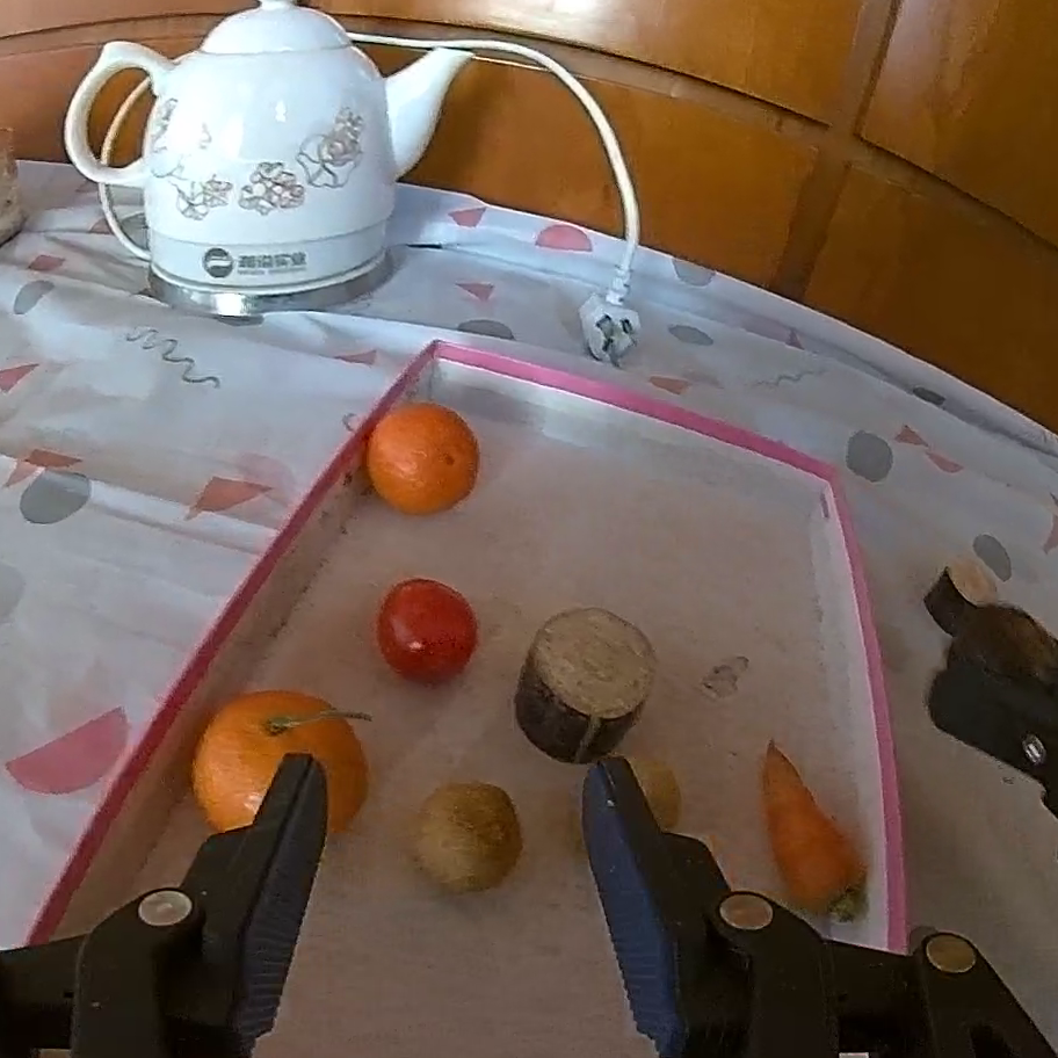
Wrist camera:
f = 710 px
Q: If the photo is flipped horizontally, on which side of the white electric kettle would the cut brown-skinned chunk appear: right or left?
A: Left.
Q: After rotating the image a quarter turn to the right, would the white electric kettle sit above or below the small tan fruit at column 470, row 834?
A: Above.
Q: Suppose two grippers wait at opposite side edges of the image. Which one, right or left, has the longer reach to the pink-rimmed tray at column 729, row 587?
A: Left.
Q: After mirroring the image horizontally, which of the two has the smaller x coordinate, the small tan fruit at column 470, row 834 or the carrot?
A: The carrot.
Q: Assuming they are the same real size, which would fill more of this camera's frame, the red tomato at column 426, row 629 or the white electric kettle?
A: The red tomato.
Q: Would a line sliding down from the top of the photo reach the small tan fruit at column 470, row 834 before the white electric kettle?
A: No.
